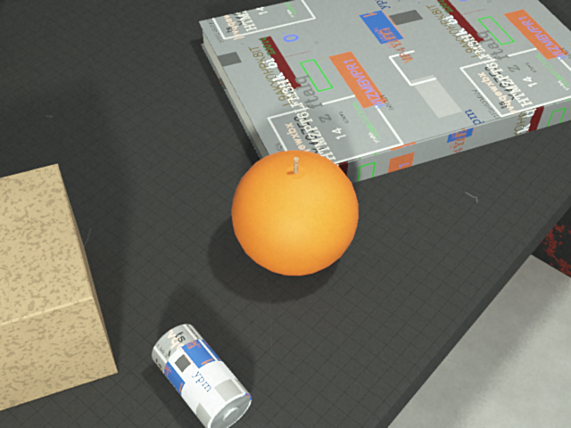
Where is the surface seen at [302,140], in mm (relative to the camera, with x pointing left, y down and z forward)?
(-11, -46, 477)

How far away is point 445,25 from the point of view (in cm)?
55.6

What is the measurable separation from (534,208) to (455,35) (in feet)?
0.49

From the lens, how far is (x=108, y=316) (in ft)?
1.37

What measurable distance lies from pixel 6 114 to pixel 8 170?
55 millimetres

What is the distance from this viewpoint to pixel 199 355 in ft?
1.22

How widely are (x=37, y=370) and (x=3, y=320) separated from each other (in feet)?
0.14

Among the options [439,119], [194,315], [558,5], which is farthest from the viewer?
[558,5]

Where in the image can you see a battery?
(201, 377)

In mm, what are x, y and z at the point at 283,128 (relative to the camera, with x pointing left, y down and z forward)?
(1, -54, 484)

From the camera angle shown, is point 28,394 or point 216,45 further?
point 216,45

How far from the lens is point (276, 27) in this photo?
21.77 inches

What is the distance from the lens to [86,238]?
45.2 cm

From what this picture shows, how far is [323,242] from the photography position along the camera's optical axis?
1.300 ft

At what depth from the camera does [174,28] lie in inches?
23.06

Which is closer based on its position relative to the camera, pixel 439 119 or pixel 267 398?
pixel 267 398

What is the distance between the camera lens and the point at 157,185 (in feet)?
1.58

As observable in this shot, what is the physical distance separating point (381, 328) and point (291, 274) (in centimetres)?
5.7
